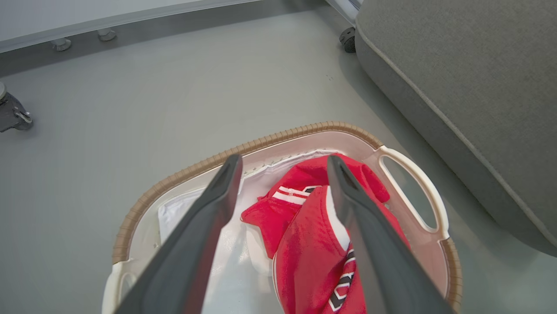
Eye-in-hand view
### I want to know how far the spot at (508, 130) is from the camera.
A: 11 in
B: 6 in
A

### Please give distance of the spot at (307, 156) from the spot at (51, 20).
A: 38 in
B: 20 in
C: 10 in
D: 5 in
B

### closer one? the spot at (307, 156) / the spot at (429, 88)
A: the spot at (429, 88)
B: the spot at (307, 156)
B

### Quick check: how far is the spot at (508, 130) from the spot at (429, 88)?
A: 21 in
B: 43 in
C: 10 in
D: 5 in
D

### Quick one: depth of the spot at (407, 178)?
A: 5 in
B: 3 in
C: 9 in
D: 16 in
D

